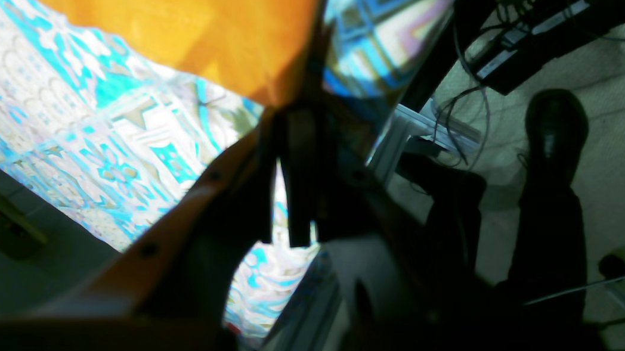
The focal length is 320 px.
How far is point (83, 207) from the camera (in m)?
0.386
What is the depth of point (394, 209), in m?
0.072
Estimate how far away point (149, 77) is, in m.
0.146
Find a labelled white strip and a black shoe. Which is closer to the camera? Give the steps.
Labelled white strip: at (576, 8), depth ≈ 59.4 cm
Black shoe: at (555, 115), depth ≈ 74.7 cm
Comparison: 59.4 < 74.7
Answer: labelled white strip
